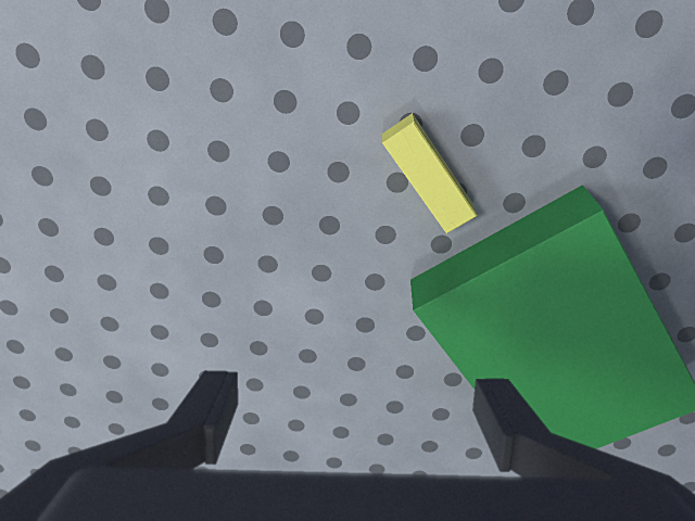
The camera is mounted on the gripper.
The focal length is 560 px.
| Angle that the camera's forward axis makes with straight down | 30 degrees |
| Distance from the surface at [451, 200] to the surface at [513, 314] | 7.4 cm |
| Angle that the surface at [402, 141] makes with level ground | 0 degrees |
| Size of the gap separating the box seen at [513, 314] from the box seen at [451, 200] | 2.3 cm |
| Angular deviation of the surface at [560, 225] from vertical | 1 degree |
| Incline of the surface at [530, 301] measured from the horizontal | 0 degrees |
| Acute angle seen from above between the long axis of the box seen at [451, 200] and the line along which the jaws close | 52 degrees |
